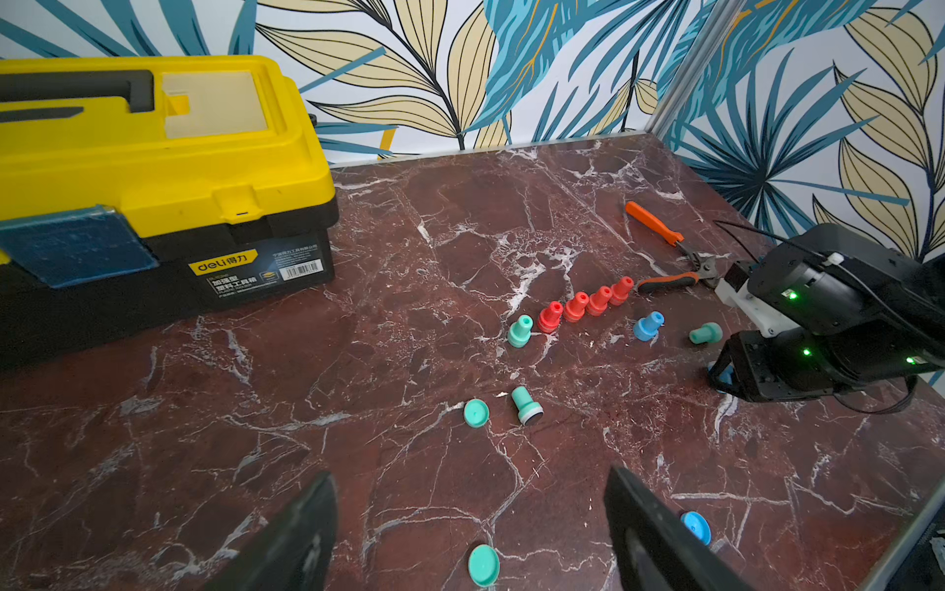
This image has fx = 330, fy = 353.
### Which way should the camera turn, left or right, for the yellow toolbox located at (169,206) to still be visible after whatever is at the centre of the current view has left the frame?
Left.

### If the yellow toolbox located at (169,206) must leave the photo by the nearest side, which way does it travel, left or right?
Left.

